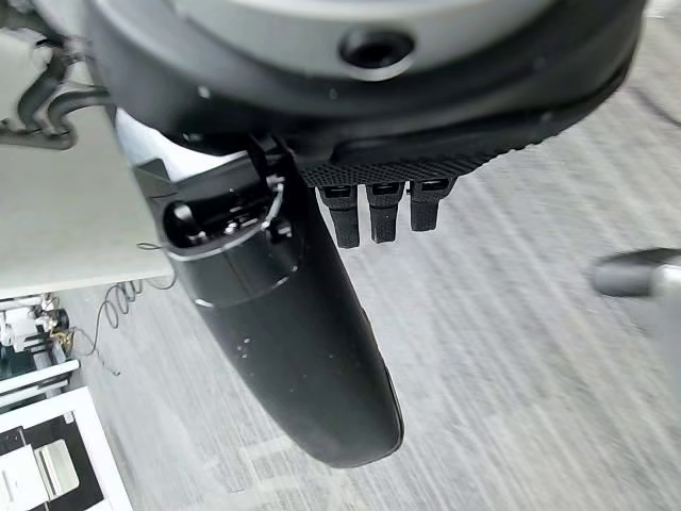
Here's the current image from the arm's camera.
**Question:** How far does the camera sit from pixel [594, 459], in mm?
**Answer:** I'd say 528 millimeters.

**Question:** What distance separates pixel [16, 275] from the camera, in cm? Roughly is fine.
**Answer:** I'd say 90 centimeters.

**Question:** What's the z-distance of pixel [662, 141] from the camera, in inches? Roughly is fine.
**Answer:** Somewhere near 17 inches.

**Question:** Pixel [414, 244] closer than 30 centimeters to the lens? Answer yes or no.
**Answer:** No

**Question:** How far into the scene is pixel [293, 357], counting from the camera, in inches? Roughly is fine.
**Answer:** Estimated at 3 inches.

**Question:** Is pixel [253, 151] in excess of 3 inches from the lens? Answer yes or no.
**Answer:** No

